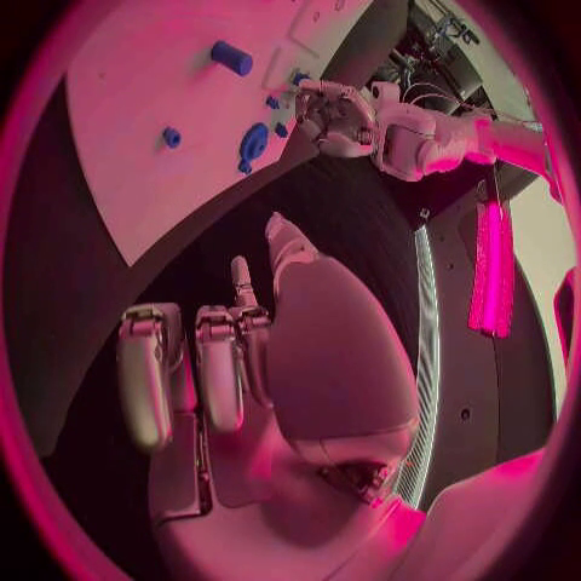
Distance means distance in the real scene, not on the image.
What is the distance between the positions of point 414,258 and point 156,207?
2586 mm

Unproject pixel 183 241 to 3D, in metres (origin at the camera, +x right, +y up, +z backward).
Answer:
(-0.202, 0.077, -0.280)

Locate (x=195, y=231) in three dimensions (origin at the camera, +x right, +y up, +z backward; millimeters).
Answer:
(-186, 96, -298)

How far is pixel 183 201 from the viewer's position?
195mm

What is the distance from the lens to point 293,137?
1.170 ft

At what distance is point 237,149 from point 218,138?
6.0 cm

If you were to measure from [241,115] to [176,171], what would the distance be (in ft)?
0.351

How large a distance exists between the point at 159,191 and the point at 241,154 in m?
0.148

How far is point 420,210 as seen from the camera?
2.101 metres

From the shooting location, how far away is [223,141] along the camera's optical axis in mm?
179

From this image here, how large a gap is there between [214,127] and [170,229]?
13.6 centimetres

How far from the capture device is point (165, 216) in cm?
17.8

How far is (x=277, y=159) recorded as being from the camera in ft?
1.245

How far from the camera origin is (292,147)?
1.309 ft

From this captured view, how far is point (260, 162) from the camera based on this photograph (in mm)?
320

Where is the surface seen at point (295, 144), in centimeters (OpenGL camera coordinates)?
(2.9, 34.1, -40.6)

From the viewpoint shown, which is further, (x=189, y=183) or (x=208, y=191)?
(x=208, y=191)

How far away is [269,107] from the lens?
0.199m

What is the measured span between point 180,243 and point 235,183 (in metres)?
0.145
